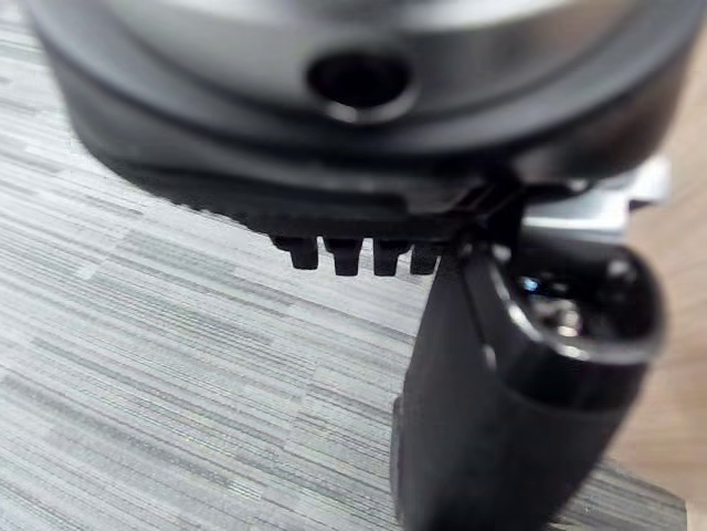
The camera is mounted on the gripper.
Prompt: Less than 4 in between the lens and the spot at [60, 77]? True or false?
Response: True

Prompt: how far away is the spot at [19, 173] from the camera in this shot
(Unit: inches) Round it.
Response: 30 in from the camera.

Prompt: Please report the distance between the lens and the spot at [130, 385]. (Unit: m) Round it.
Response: The camera is 0.56 m from the spot at [130, 385].

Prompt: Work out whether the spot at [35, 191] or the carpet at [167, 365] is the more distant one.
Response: The spot at [35, 191] is more distant.

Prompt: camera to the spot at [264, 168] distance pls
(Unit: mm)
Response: Somewhere near 48 mm.

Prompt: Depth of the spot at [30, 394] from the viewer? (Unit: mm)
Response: That's 546 mm.

